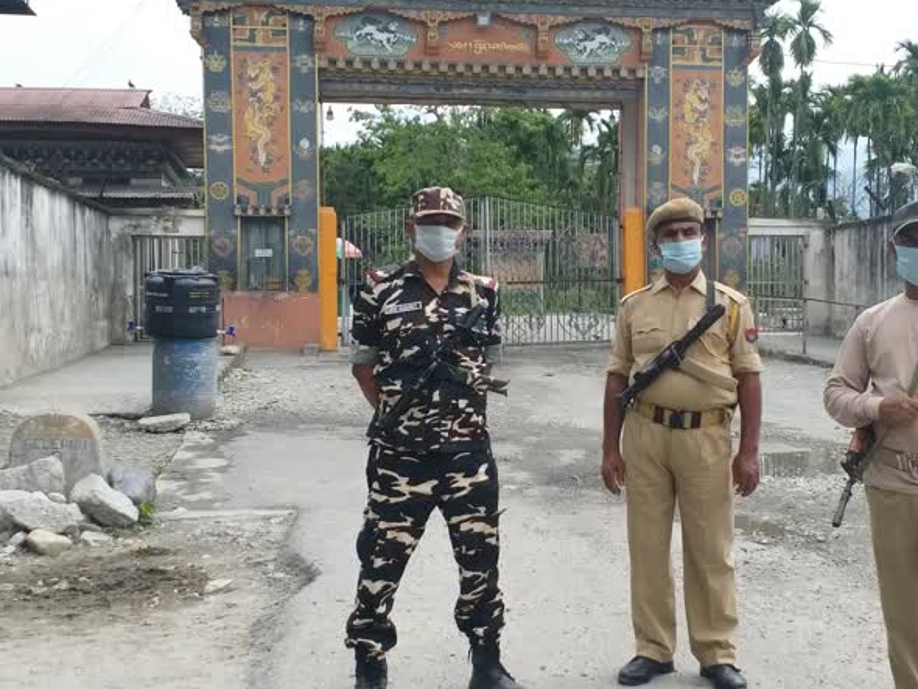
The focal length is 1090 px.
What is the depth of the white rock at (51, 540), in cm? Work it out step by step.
Endpoints: (25, 534), (71, 548)
Real size: about 24.6 cm
Size in the image = sqrt((71 - 25)^2 + (548 - 534)^2) = 48 px
Depth = focal length * real size / size in the image = 1090 * 24.6 / 48 = 558.6 cm
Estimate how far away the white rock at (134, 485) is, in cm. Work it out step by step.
Endpoints: (106, 479), (156, 479)
Real size: about 30.1 cm
Size in the image = 156 - 106 = 50 px
Depth = focal length * real size / size in the image = 1090 * 30.1 / 50 = 656.2 cm
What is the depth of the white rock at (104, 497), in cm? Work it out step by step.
Endpoints: (77, 481), (132, 525)
Real size: about 39.6 cm
Size in the image = sqrt((132 - 77)^2 + (525 - 481)^2) = 70 px
Depth = focal length * real size / size in the image = 1090 * 39.6 / 70 = 616.6 cm
